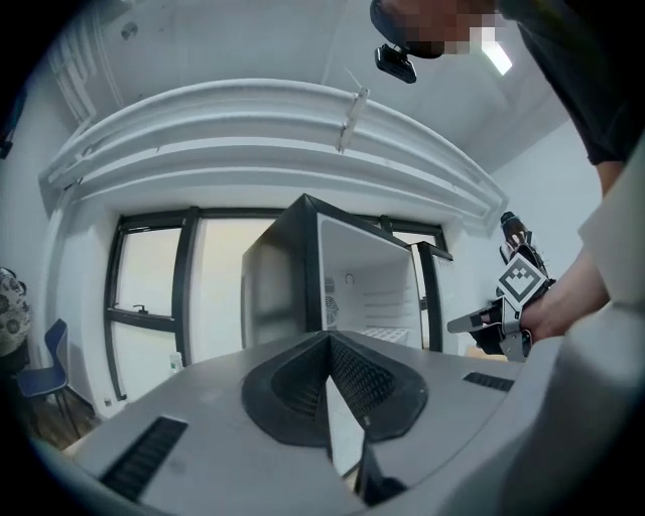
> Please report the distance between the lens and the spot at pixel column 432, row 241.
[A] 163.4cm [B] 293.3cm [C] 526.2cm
[A]
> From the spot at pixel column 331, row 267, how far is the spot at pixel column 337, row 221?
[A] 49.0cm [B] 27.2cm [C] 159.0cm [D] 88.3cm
[B]
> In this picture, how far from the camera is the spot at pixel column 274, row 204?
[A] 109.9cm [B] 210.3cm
[A]
